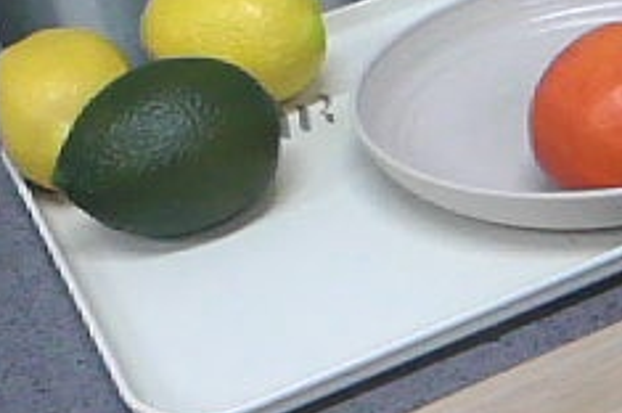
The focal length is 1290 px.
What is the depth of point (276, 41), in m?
0.544
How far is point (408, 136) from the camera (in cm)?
54.2
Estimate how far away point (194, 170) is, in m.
0.471
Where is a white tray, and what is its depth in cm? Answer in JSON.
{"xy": [231, 329], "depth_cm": 45.3}
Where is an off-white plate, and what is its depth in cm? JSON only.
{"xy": [443, 96], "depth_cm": 56.7}
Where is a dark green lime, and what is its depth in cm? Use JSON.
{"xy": [168, 152], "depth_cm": 46.6}
